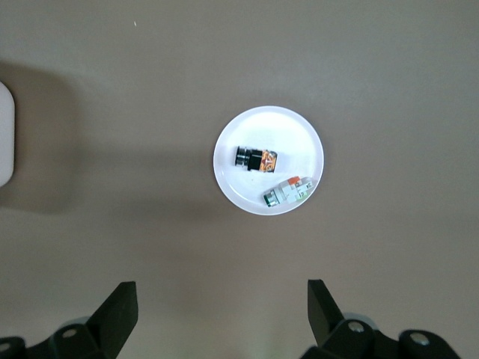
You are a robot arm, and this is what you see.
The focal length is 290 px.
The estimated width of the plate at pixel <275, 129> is 18.6 cm.
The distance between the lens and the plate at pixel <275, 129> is 48.6 cm.
